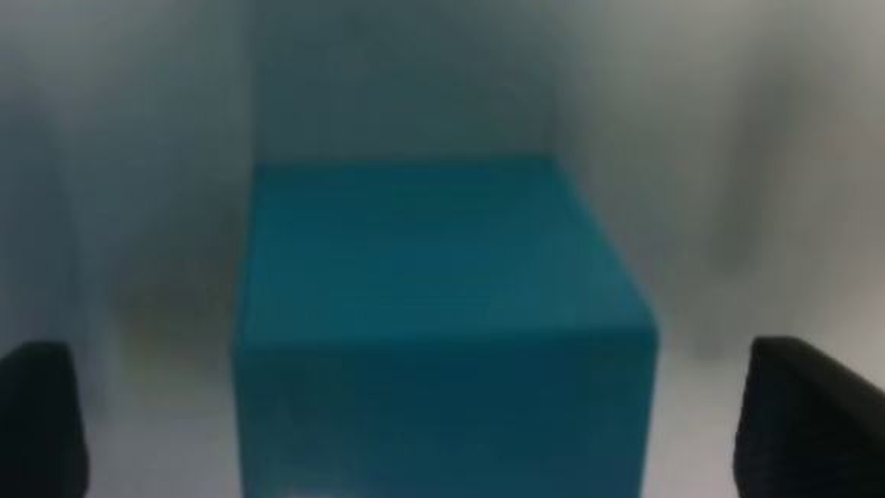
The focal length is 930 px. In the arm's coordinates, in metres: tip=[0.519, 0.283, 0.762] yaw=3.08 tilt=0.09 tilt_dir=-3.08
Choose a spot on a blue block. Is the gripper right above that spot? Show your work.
Blue block: pixel (444, 344)
Spot straight below the gripper: (425, 369)
Offset right in the picture: about 0.000 m
Offset up in the picture: about 0.020 m
Picture right, in the arm's axes = (cos(yaw), sin(yaw)) = (cos(3.08), sin(3.08)) = (-0.998, 0.062)
Picture up, in the arm's axes = (-sin(yaw), cos(yaw)) = (-0.062, -0.998)
Move = offset right * picture right + offset up * picture up = 0.000 * (-0.998, 0.062) + 0.020 * (-0.062, -0.998) = (-0.001, -0.020) m
New position = tip + move = (0.519, 0.283) + (-0.001, -0.020) = (0.518, 0.263) m
Length of the move = sqrt((-0.001)^2 + (-0.020)^2) = 0.02002 m
Lined up (within 0.02 m)? 0.02002 >= 0.02, so no
